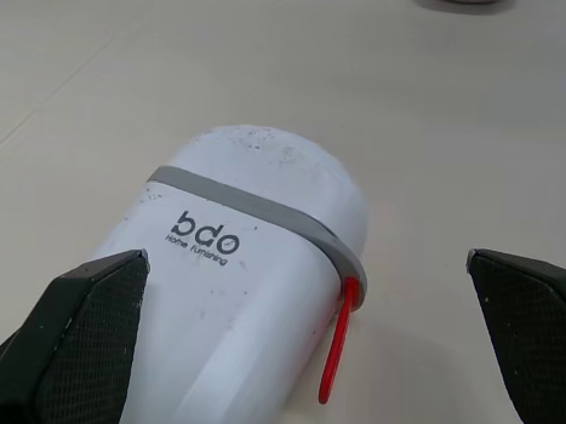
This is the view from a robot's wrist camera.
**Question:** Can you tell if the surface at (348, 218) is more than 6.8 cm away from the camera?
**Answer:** Yep.

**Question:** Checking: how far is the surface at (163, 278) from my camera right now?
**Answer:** About 10.5 cm.

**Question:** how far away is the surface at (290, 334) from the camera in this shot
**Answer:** About 10.2 cm.

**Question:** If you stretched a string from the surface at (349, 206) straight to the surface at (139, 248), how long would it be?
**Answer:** About 5.3 cm.

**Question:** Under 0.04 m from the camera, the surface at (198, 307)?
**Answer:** Nope.

